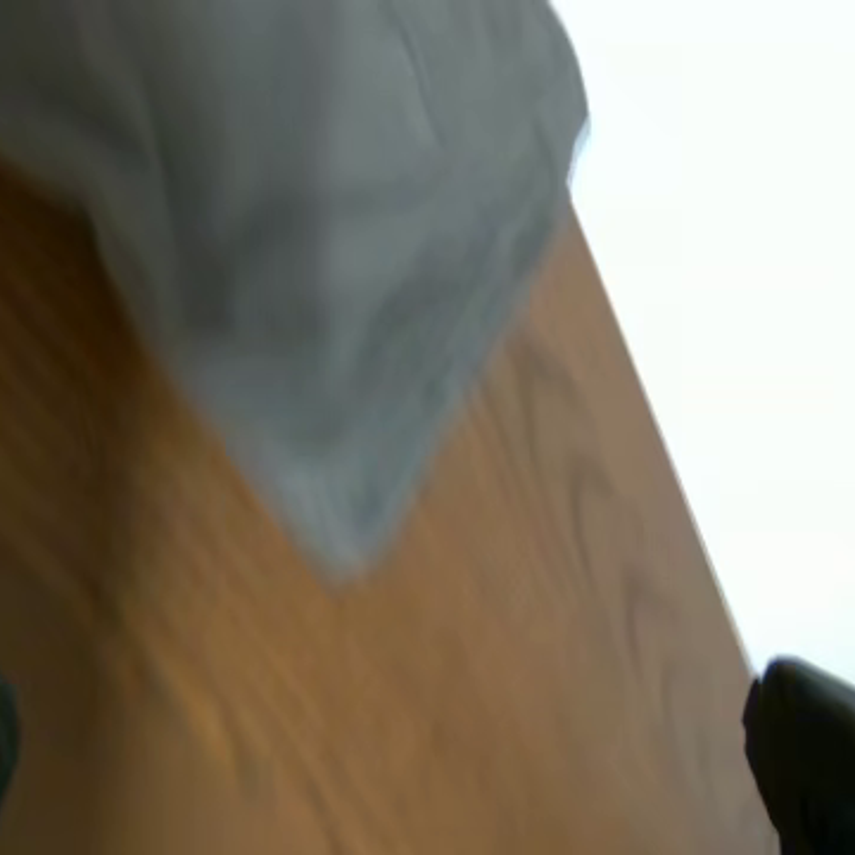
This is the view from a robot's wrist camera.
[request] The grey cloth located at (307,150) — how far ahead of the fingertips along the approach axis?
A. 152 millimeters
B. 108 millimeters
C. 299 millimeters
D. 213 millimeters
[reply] D. 213 millimeters
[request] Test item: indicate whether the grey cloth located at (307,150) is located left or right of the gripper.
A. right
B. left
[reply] B. left
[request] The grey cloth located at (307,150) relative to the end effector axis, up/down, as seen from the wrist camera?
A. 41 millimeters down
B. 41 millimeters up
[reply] B. 41 millimeters up
